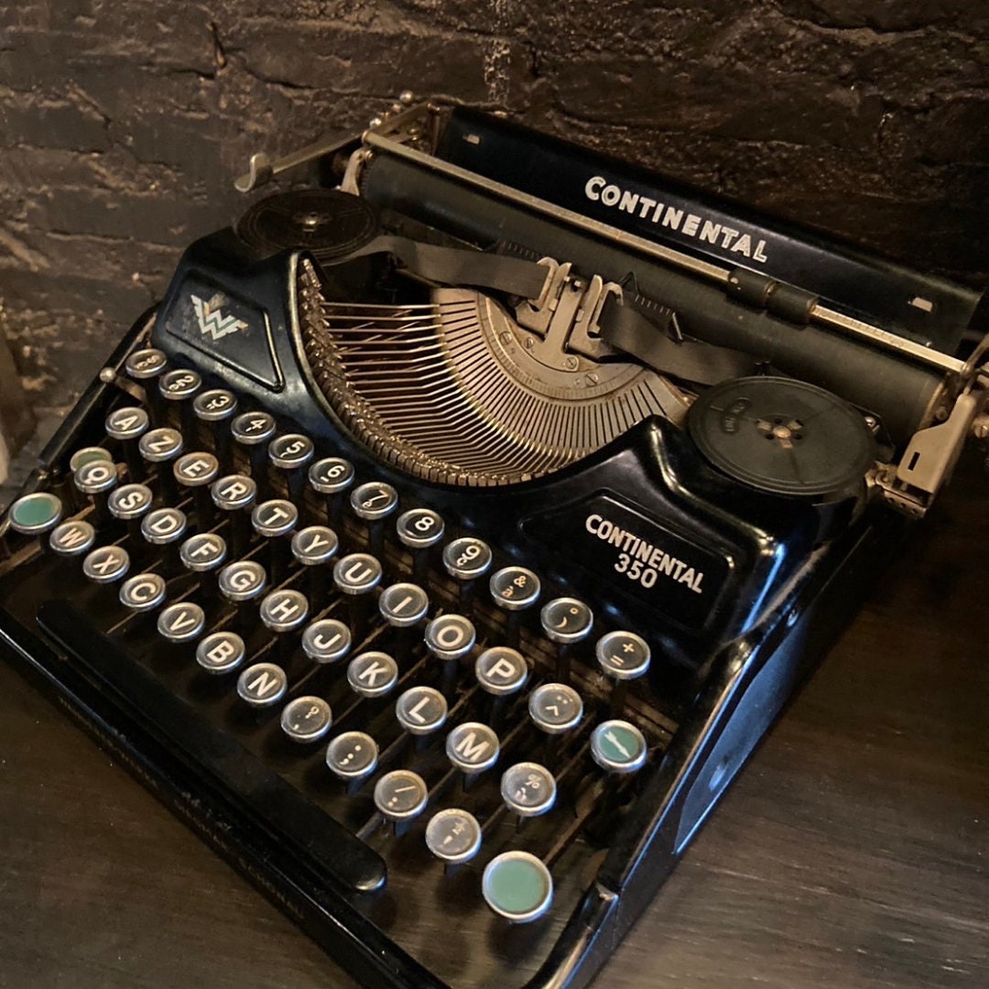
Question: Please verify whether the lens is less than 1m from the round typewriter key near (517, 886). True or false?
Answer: True.

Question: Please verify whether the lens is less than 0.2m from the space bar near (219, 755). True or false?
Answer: False.

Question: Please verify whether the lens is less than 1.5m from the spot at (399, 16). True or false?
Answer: True.

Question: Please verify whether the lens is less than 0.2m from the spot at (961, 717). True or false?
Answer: False.

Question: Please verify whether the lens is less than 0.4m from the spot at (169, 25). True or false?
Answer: False.

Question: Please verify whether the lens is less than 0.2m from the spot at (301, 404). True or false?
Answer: False.

